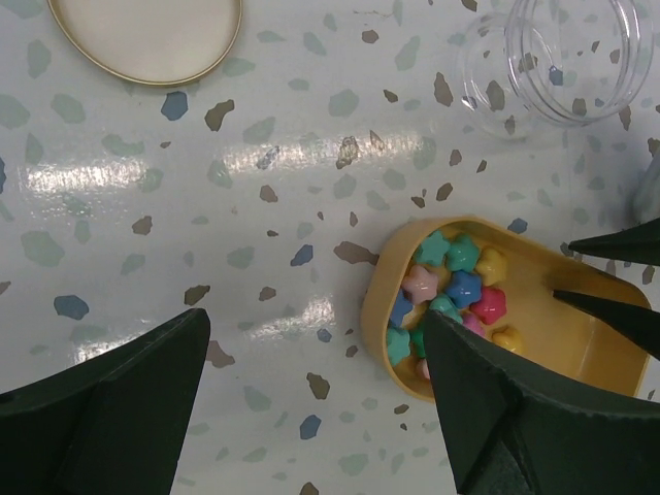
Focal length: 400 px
Question: Tell me how far into the scene the tray located at (x=593, y=351) sits, measured from the camera. Report lengths in cm. Return JSON.
Answer: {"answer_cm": 28.8}

Question: What's the as-the-crow-flies distance from the tray located at (x=593, y=351) to the spot at pixel (x=331, y=449), in cm? Return JSON.
Answer: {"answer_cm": 20.0}

Question: how far is it the spot at pixel (x=239, y=448) to the table located at (x=315, y=330)
Report lengths in cm. Return JSON.
Answer: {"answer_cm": 8.0}

Question: What's the range from the camera to the table located at (x=315, y=330), in cm? Return JSON.
Answer: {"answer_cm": 23.7}

Question: Give me the depth of the spot at pixel (x=239, y=448). Report lengths in cm. Return JSON.
Answer: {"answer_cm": 23.0}

Question: Depth-wise, which is further back, the spot at pixel (x=41, y=245) or the spot at pixel (x=420, y=206)? Return JSON.
Answer: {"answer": "spot at pixel (x=420, y=206)"}

Question: From this vantage point, how far off is the spot at pixel (x=255, y=459), in cm? Return JSON.
Answer: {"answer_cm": 23.3}

